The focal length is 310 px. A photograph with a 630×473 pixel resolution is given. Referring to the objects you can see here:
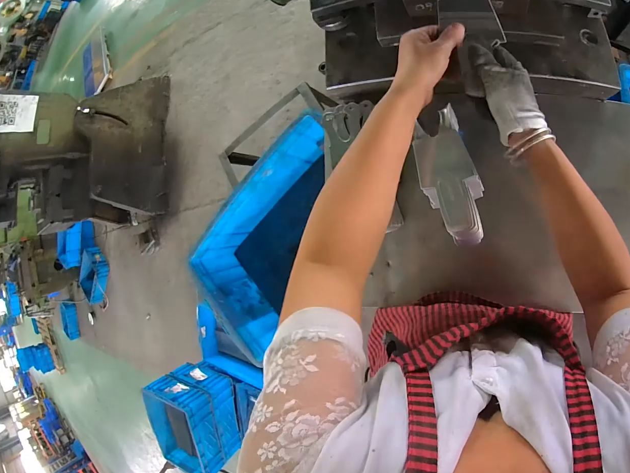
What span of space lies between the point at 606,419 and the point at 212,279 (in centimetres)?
75.8

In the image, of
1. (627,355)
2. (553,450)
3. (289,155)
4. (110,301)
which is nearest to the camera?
(553,450)

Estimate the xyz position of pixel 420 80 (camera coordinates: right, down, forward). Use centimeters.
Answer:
(9.8, -15.8, 26.8)

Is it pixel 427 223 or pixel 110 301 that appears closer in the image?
pixel 427 223

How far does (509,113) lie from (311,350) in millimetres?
282

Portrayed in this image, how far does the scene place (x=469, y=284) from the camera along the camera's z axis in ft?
1.466

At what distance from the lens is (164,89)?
1.699m

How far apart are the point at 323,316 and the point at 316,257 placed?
6.3 cm

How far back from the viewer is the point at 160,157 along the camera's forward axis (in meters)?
1.693

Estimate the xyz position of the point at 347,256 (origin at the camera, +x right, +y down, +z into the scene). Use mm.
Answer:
(29, 18, 282)

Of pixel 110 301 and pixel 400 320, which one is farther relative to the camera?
pixel 110 301

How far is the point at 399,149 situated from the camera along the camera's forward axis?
29.4 cm

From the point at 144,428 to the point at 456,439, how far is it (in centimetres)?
336.0

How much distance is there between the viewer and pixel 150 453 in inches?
95.75

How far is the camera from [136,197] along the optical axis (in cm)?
159.4

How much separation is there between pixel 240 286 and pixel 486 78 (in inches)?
27.76

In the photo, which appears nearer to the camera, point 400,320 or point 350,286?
point 350,286

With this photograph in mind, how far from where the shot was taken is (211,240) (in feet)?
2.247

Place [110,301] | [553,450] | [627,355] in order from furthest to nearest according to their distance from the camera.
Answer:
[110,301], [627,355], [553,450]

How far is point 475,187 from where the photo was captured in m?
0.378

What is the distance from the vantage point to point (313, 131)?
23.73 inches

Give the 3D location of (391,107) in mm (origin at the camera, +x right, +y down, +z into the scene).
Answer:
(69, -126, 274)

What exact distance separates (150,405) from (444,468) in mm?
1346
